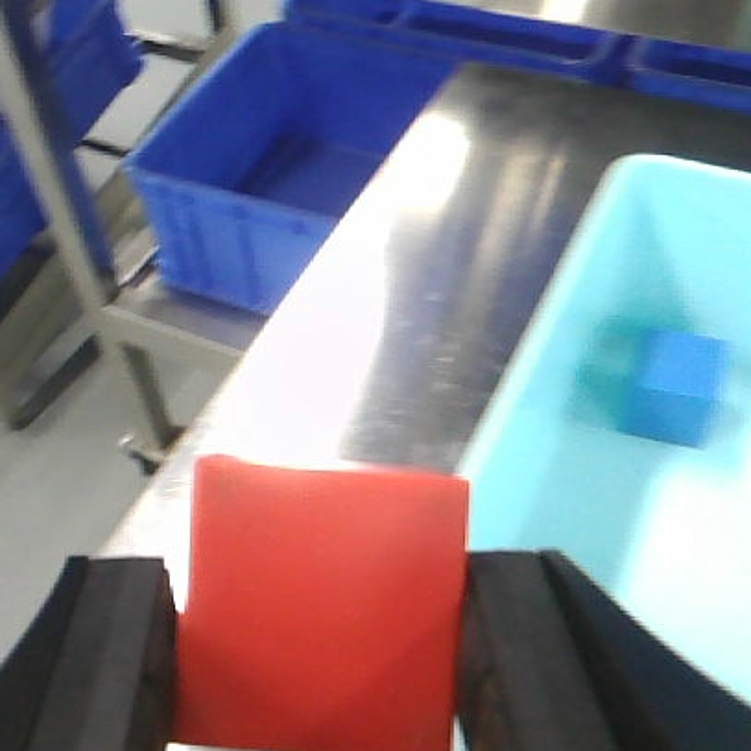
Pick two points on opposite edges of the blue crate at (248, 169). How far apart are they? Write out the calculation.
Physical size: about 36.3 cm
Edges: (165, 281), (346, 39)
Size in pixels = sqrt((346 - 165)^2 + (281 - 39)^2) = 302 px
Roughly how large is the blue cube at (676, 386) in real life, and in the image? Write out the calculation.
Physical size: about 4.8 cm
Edges: (664, 440), (688, 333)
Size in pixels = sqrt((688 - 664)^2 + (440 - 333)^2) = 110 px
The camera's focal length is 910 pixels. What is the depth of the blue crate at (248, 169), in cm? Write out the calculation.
Depth = focal length * physical size / size in pixels = 910 * 36.3 / 302 = 109.4 cm
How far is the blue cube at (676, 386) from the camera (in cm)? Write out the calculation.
Depth = focal length * physical size / size in pixels = 910 * 4.8 / 110 = 39.7 cm
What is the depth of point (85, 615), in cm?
10.1
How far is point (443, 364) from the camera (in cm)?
45.7
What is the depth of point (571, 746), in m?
0.082
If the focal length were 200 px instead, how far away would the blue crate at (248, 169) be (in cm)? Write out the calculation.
Depth = focal length * physical size / size in pixels = 200 * 36.3 / 302 = 24.0 cm
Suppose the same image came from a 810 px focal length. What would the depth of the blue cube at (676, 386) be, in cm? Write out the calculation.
Depth = focal length * physical size / size in pixels = 810 * 4.8 / 110 = 35.3 cm
